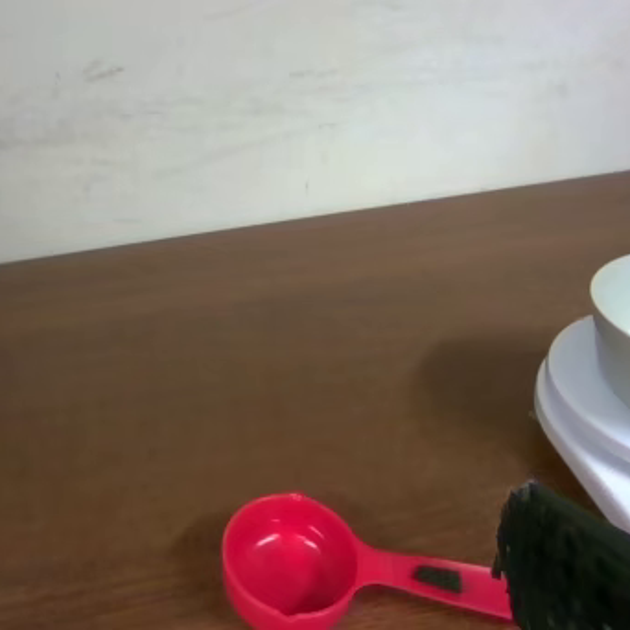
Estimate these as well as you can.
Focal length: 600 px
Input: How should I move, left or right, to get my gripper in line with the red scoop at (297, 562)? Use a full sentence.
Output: To bring the tool in line with the red scoop at (297, 562), nudge it right.
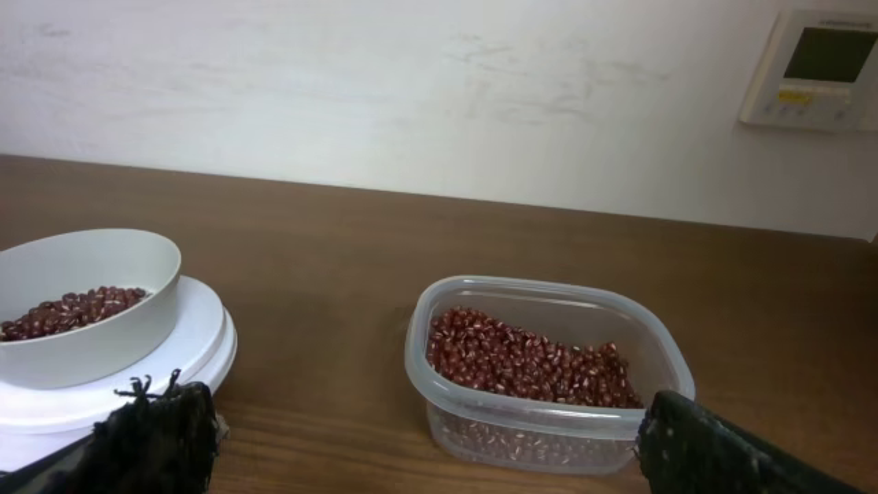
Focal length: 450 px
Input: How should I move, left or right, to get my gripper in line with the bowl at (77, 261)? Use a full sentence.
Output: To bring the tool in line with the bowl at (77, 261), nudge it left.
